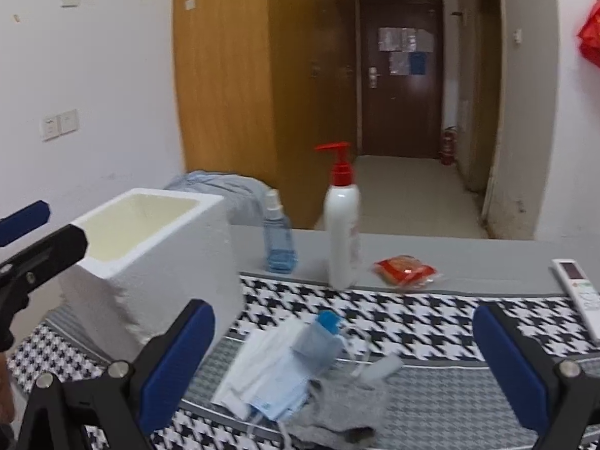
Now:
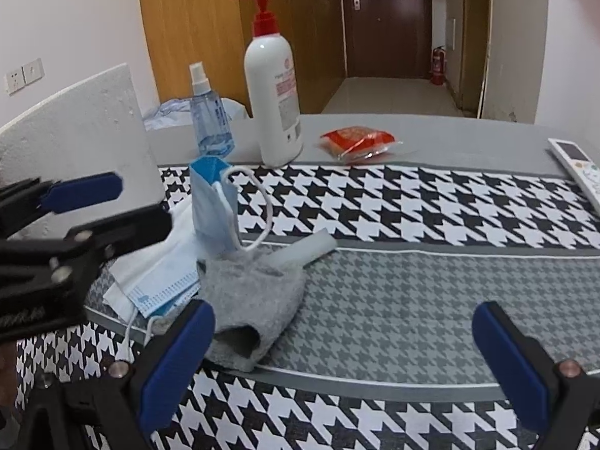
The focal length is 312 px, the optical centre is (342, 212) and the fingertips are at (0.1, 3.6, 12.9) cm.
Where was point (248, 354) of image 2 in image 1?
[355, 442]
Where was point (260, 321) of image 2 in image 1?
[375, 424]
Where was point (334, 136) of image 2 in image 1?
[386, 266]
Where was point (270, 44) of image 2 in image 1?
[347, 195]
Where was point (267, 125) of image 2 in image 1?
[338, 259]
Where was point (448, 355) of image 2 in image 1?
[479, 434]
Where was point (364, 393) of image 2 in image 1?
out of view
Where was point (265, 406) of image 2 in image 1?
out of view
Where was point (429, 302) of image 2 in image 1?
[466, 402]
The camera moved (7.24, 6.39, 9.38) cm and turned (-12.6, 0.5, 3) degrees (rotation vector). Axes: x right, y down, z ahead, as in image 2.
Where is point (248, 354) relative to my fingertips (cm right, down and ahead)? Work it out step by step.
In image 1: (355, 442)
Lens distortion: too large to triangulate
Estimated depth ≈ 16.1 cm
Right of the camera ≈ -5.4 cm
Down from the camera ≈ 8.2 cm
Offset = (right, down, depth) - fingertips = (-5.4, 8.2, 16.1) - (0.1, 3.6, 12.9) = (-5.5, 4.6, 3.2) cm
Is that point where the fingertips would close? no
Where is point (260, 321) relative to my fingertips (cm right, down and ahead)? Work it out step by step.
In image 1: (375, 424)
Lens distortion: too large to triangulate
Estimated depth ≈ 14.5 cm
Right of the camera ≈ -4.1 cm
Down from the camera ≈ 5.4 cm
Offset = (right, down, depth) - fingertips = (-4.1, 5.4, 14.5) - (0.1, 3.6, 12.9) = (-4.2, 1.8, 1.6) cm
Is that point where the fingertips would close? no
